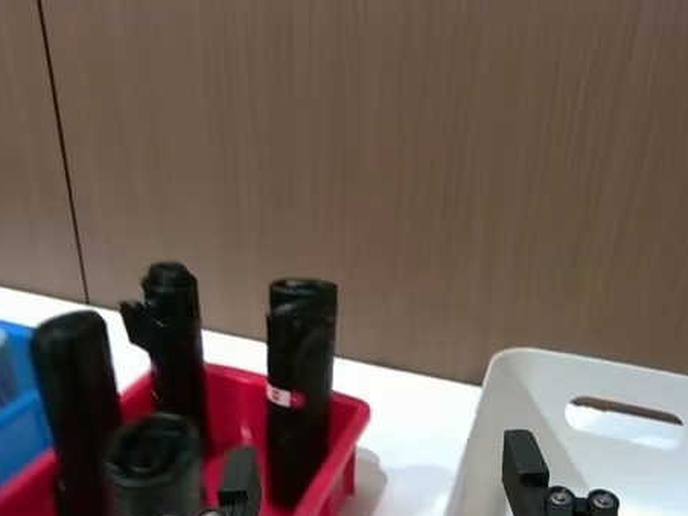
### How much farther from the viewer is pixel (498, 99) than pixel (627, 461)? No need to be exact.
approximately 3 inches

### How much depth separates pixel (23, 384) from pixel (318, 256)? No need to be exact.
approximately 4 inches

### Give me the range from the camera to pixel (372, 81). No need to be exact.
approximately 20 inches

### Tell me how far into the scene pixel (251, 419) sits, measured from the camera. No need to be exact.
approximately 19 inches

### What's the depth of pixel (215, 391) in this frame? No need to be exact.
approximately 19 inches

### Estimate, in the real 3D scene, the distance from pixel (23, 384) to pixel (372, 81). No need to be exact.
approximately 15 inches

